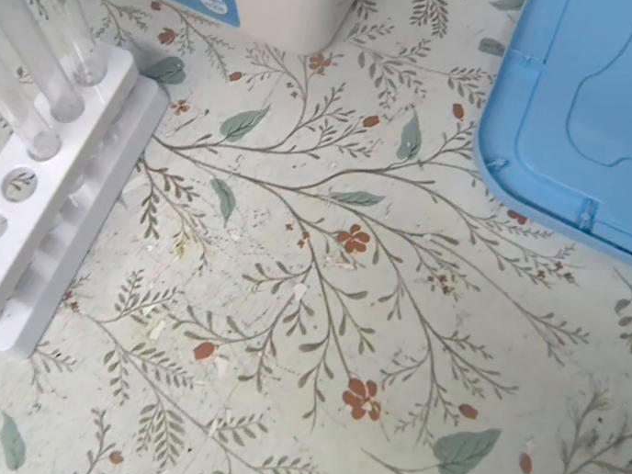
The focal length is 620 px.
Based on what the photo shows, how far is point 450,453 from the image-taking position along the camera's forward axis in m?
0.30

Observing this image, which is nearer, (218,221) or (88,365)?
(88,365)

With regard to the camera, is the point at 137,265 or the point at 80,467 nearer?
the point at 80,467

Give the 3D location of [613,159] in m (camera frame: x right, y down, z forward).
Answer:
(0.158, -0.041, 0.344)

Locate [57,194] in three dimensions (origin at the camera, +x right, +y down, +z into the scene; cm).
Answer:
(-12.3, -2.0, 28.1)

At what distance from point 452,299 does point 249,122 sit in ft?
0.47

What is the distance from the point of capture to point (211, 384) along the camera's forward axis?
303 millimetres

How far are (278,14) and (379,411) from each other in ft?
0.65

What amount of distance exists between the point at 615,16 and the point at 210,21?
0.24 metres

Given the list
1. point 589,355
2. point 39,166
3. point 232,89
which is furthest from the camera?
point 232,89

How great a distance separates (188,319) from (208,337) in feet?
0.04

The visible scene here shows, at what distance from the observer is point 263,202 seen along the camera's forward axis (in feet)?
1.10

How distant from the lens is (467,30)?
1.235 ft

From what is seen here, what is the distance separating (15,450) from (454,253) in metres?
0.23

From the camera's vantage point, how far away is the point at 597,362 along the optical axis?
0.31m

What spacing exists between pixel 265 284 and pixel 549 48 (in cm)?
21.2

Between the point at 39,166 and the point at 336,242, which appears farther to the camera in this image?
the point at 336,242

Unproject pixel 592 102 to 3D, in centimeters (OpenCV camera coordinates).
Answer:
(15.3, -7.3, 35.5)

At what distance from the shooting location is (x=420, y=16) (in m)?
0.38

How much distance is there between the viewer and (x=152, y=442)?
29.3 centimetres

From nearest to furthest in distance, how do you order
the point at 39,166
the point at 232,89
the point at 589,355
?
the point at 39,166 < the point at 589,355 < the point at 232,89

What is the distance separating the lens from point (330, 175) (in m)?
0.34

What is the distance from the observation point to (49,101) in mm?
284
